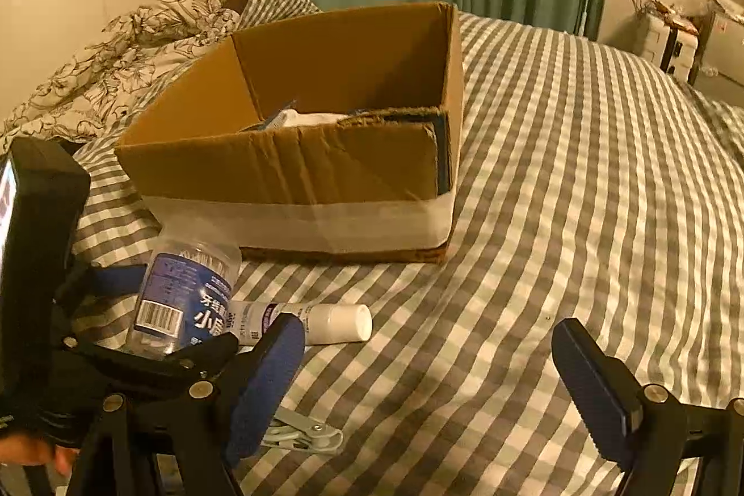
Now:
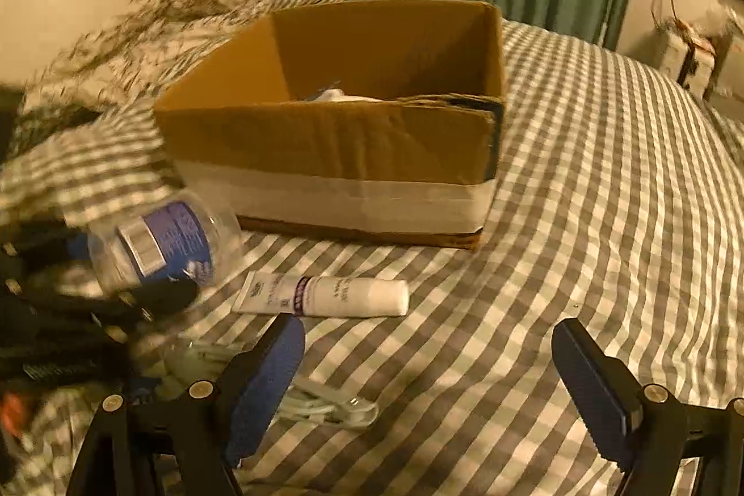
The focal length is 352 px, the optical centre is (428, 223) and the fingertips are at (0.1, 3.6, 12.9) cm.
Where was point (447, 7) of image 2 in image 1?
[405, 11]
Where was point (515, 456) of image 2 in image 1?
[483, 480]
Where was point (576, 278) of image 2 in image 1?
[549, 288]
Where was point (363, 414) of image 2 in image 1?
[328, 439]
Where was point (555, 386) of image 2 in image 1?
[525, 406]
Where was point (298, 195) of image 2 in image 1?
[255, 222]
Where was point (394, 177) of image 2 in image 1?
[342, 199]
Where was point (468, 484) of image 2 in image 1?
out of view
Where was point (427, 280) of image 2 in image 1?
[393, 298]
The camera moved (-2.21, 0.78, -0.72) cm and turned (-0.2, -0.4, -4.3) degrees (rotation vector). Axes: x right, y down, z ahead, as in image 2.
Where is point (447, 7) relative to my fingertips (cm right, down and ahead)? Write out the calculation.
In image 1: (405, 11)
Lens distortion: too large to triangulate
Depth ≈ 26.5 cm
Right of the camera ≈ 1.6 cm
Down from the camera ≈ -19.0 cm
From the fingertips = (right, down, depth) - fingertips = (1.6, -19.0, 26.5) - (0.1, 3.6, 12.9) = (1.5, -22.6, 13.6) cm
Between the fingers? no
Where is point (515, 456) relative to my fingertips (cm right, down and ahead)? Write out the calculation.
In image 1: (483, 480)
Lens distortion: too large to triangulate
Depth ≈ 12.6 cm
Right of the camera ≈ 3.8 cm
Down from the camera ≈ 10.2 cm
From the fingertips = (right, down, depth) - fingertips = (3.8, 10.2, 12.6) - (0.1, 3.6, 12.9) = (3.7, 6.6, -0.3) cm
Between the fingers? no
